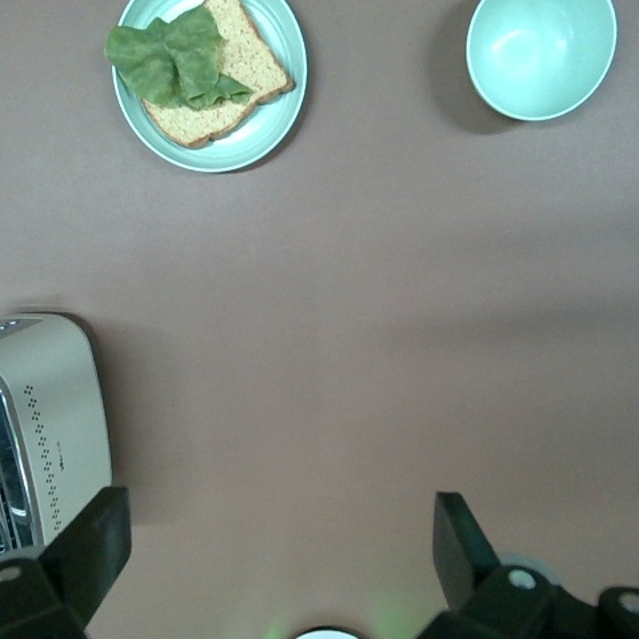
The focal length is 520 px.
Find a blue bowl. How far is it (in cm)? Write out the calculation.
Position in the image: (540, 52)
Endpoints: (467, 59), (611, 59)
Span in pixels = 611 - 467 = 144 px
Real span: about 12.8 cm
Distance = focal length * real span / span in pixels = 520 * 12.8 / 144 = 46.2 cm
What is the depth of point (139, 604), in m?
0.71
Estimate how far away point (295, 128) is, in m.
0.55
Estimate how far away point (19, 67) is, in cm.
55.2
